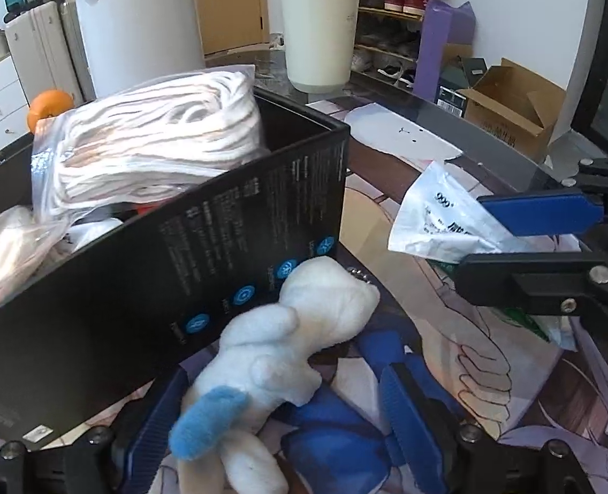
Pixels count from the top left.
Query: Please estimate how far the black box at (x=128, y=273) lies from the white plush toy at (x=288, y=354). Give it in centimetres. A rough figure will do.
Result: My estimate is 6 centimetres.
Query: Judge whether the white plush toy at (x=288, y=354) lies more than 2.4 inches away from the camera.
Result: yes
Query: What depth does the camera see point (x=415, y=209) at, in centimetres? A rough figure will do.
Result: Around 12 centimetres.
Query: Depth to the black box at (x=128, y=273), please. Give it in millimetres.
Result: The black box at (x=128, y=273) sits about 82 millimetres away.
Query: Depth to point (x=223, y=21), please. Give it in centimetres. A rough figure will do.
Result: Somewhere near 198 centimetres.
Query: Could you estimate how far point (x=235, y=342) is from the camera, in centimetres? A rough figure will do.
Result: 10 centimetres, roughly.
